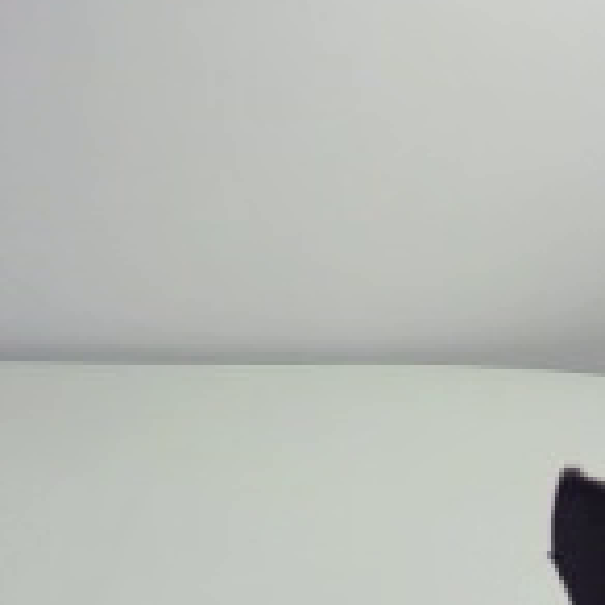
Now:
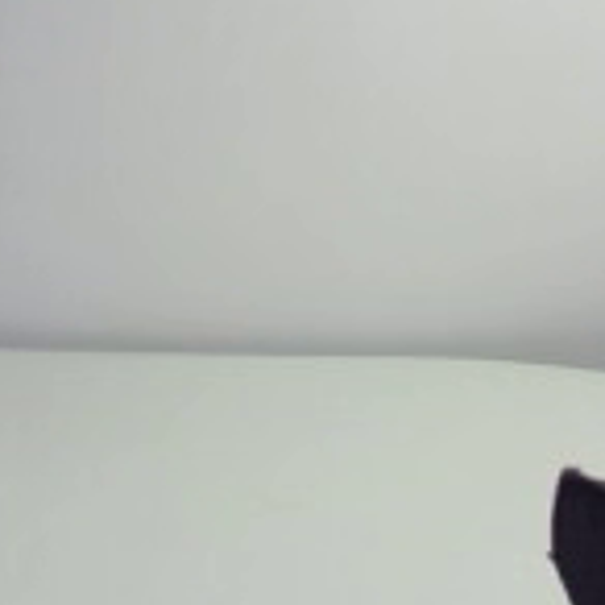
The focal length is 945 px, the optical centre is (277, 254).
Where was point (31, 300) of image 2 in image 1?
[14, 311]
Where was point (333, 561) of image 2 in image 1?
[321, 539]
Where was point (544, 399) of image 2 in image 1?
[536, 401]
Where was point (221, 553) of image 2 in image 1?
[207, 533]
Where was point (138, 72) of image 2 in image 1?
[121, 83]
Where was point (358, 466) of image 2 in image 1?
[343, 456]
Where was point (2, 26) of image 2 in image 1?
out of view
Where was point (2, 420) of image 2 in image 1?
out of view
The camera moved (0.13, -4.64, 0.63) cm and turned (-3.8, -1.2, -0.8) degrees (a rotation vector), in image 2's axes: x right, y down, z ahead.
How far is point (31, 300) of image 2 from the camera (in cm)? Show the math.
Match in image 1: (14, 311)
Lens distortion: too large to triangulate
Estimated depth ≈ 80.8 cm
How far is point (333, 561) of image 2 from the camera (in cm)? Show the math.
Match in image 1: (321, 539)
Lens distortion: too large to triangulate
Estimated depth ≈ 50.2 cm
